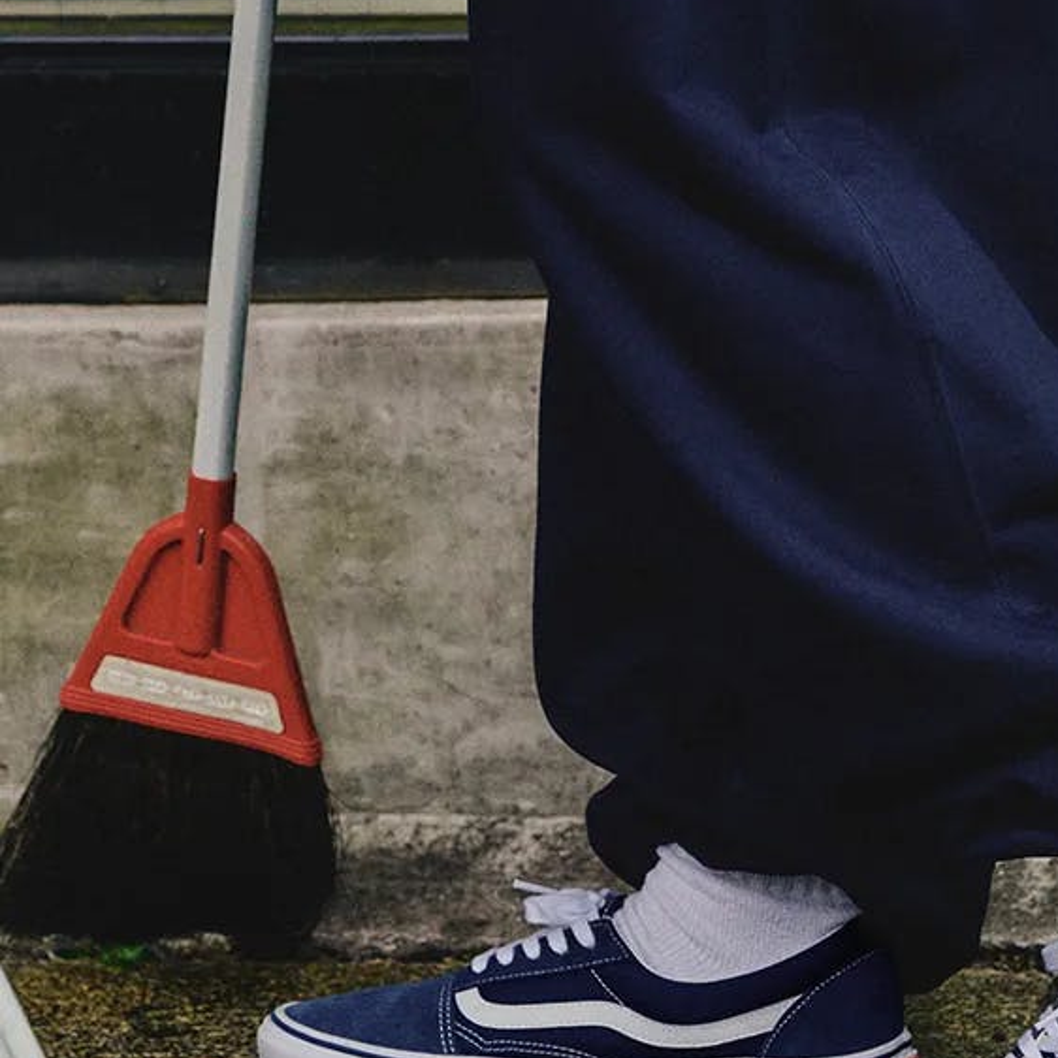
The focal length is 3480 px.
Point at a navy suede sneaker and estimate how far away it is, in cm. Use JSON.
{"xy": [601, 1032], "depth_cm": 155.7}
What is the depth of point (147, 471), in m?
1.782
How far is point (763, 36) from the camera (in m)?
1.333
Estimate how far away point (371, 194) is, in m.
1.834
